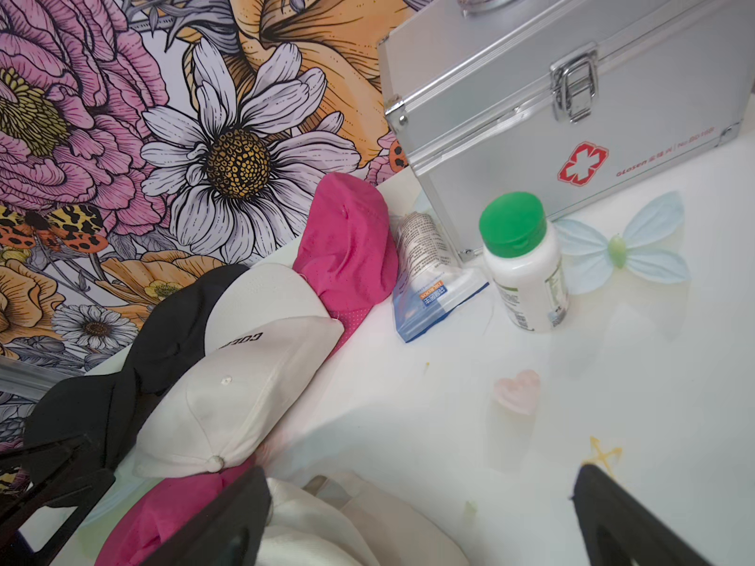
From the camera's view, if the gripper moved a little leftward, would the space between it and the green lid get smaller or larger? larger
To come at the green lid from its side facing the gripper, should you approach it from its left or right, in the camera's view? left
